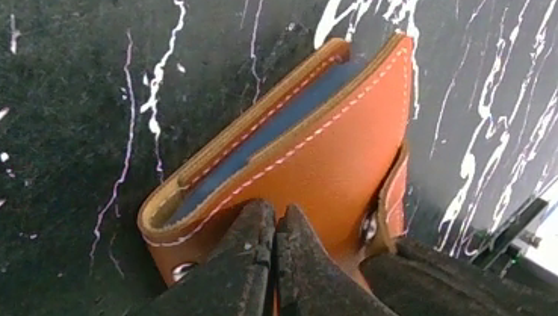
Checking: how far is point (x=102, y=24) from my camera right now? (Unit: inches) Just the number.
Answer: 4.1
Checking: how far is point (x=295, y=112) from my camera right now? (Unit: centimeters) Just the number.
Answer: 15.3
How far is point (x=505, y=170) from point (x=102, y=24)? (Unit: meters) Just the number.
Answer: 0.331
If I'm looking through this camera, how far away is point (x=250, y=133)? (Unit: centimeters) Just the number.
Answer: 14.8
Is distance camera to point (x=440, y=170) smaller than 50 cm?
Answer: Yes.
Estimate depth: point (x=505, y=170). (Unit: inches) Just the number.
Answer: 15.4
